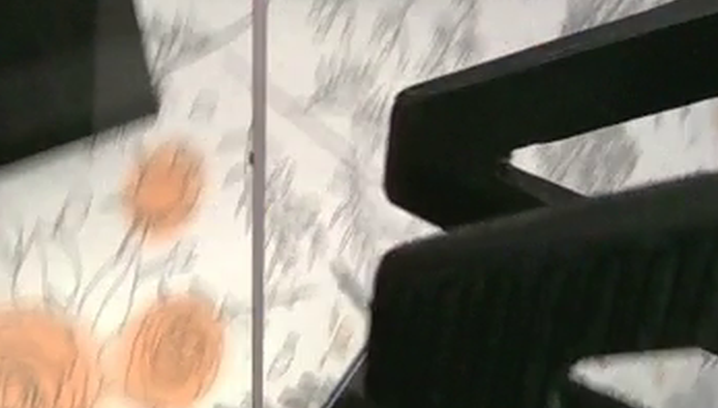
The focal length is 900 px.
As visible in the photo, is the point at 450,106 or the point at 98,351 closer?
the point at 450,106

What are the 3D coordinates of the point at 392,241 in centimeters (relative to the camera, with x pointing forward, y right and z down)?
(26.1, 0.9, 1.0)

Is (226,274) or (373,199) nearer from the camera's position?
(226,274)

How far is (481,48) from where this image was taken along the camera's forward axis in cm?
28.2

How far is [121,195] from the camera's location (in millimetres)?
193

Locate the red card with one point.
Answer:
[257,133]

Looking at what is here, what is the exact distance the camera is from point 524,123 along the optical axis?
0.11 meters

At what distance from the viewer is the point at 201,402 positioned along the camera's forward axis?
0.707ft

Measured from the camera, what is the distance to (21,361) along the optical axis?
0.18 metres

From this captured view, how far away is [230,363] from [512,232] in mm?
161

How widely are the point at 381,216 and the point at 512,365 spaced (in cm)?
18.4

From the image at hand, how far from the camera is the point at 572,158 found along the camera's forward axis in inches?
12.83

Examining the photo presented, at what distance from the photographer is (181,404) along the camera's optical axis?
8.29 inches

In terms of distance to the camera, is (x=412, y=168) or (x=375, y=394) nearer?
(x=375, y=394)

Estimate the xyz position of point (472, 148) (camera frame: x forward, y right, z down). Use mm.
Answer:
(111, 13, -7)

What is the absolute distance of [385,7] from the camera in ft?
0.81

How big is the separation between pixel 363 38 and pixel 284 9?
30mm
